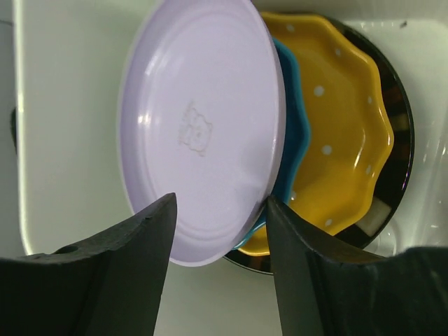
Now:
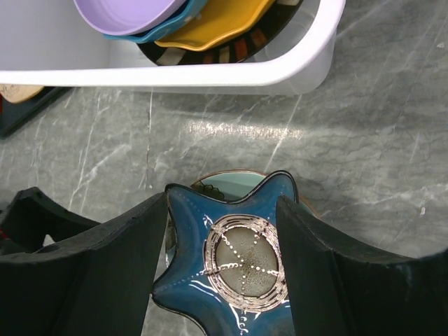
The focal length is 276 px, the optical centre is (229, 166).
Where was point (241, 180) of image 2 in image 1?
out of view
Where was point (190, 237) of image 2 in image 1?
out of view
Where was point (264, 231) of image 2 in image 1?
out of view
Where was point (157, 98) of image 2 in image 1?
hidden
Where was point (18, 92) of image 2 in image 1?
hidden
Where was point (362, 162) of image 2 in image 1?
out of view
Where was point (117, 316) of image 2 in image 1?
on the gripper
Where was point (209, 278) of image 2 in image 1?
out of view
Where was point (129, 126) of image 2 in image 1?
hidden
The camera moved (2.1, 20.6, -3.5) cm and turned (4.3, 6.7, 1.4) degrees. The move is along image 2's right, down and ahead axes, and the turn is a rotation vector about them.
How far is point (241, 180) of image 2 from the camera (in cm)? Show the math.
Match in image 1: out of view, so can't triangulate
Depth by eye ~ 28.4 cm
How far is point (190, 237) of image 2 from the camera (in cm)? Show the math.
Match in image 1: out of view, so can't triangulate
Depth by eye ~ 30.3 cm
